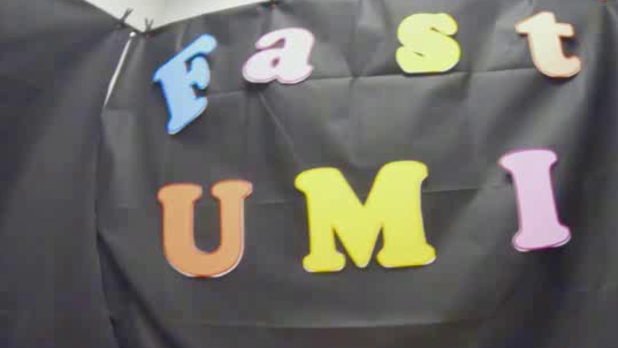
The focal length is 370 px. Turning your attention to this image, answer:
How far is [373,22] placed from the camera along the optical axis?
44.02 inches

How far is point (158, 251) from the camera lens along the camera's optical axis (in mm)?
1093

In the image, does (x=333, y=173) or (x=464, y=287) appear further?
(x=333, y=173)

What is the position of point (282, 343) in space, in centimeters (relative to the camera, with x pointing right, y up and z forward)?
(-11.7, -52.3, 94.5)

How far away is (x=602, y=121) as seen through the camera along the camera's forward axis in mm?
793

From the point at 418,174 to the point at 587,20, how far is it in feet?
2.788

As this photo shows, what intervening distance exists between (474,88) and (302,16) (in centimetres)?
67.0

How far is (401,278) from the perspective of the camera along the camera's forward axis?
3.001 feet

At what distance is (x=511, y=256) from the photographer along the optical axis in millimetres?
824

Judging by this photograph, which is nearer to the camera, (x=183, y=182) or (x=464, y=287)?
(x=464, y=287)

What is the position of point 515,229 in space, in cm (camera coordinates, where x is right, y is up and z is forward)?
(52.2, -16.6, 83.6)

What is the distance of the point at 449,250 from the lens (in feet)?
2.931

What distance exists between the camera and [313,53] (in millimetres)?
1147

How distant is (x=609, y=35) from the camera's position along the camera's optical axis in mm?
823

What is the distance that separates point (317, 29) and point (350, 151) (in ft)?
1.701

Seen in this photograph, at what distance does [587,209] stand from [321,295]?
781 millimetres

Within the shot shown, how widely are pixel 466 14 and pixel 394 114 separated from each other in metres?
0.481

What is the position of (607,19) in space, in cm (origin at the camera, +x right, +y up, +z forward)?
(90.6, 64.6, 83.8)

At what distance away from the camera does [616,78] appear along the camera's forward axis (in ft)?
2.587

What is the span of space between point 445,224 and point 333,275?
34.5 centimetres
